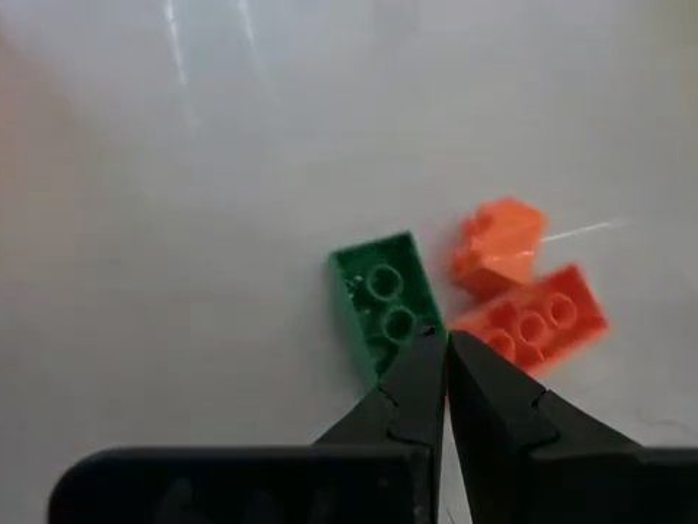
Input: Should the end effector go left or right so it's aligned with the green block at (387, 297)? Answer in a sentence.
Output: Relative to the gripper, the green block at (387, 297) is on the left.
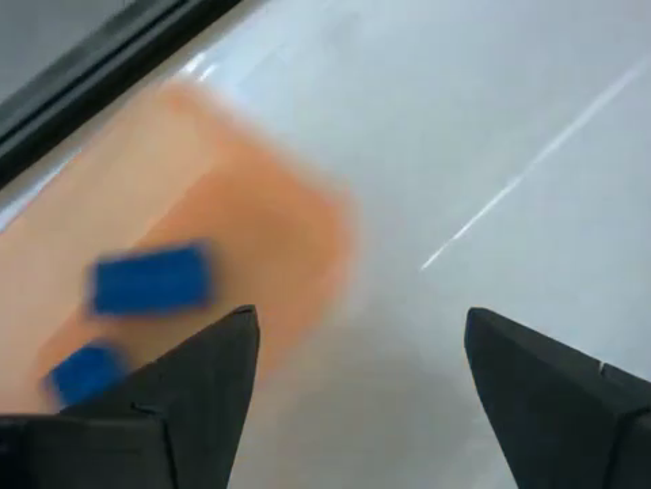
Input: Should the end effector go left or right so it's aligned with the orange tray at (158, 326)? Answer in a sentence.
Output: Relative to the gripper, the orange tray at (158, 326) is on the left.
